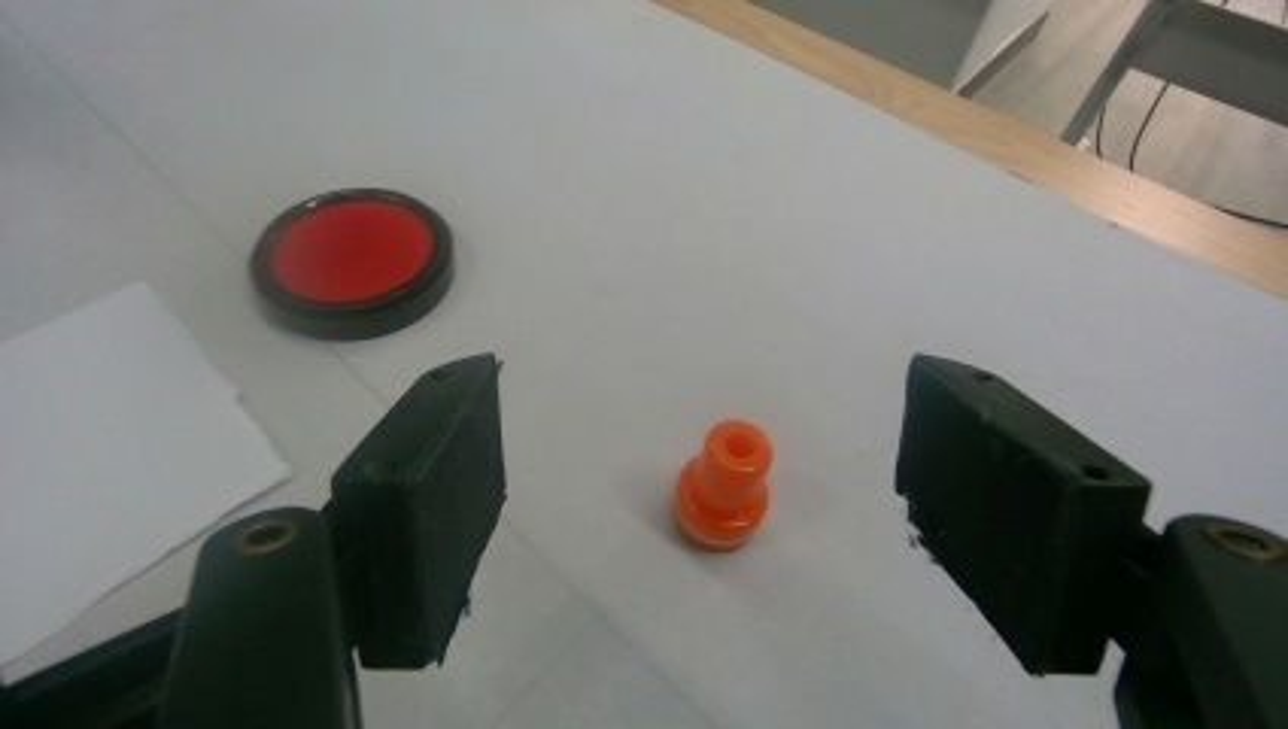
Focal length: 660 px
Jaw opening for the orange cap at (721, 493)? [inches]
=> 1.0
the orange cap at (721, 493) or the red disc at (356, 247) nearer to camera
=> orange cap
